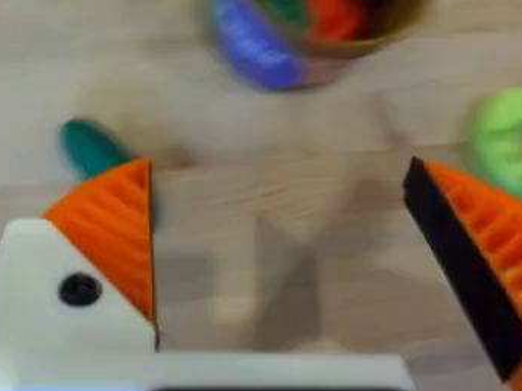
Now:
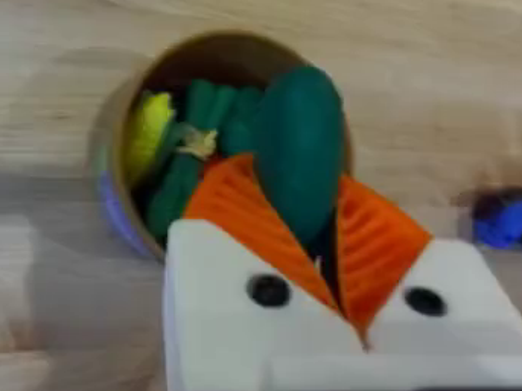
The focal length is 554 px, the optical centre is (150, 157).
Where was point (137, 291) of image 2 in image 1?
[267, 117]
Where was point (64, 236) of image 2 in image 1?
[197, 77]
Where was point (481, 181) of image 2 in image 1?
out of view
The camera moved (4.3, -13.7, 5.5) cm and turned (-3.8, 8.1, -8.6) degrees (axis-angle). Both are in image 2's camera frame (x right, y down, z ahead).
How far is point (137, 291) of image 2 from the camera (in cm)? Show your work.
In image 1: (267, 117)
Lens distortion: small
With the camera's turn undone = (267, 117) rotated by (3.8, -8.1, 8.6) degrees = (195, 93)
Shift in y = 93 - 291 = -198 px
Pixels from centre = 93 - 157 = -64 px
Depth = (focal length * move down - pixels from centre * move ahead) / shift = (554 * (-13.7) - (-64) * 5.5) / (-198) = (-7589.8 - (-352)) / (-198) = -7237.8 / (-198) = 36.6 cm
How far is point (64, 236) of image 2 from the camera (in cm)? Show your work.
In image 1: (197, 77)
Lens distortion: small
With the camera's turn undone = (197, 77) rotated by (3.8, -8.1, 8.6) degrees = (133, 42)
Shift in y = 42 - 236 = -194 px
Pixels from centre = 42 - 157 = -115 px
Depth = (focal length * move down - pixels from centre * move ahead) / shift = (554 * (-13.7) - (-115) * 5.5) / (-194) = (-7589.8 - (-632.5)) / (-194) = -6957.3 / (-194) = 35.9 cm
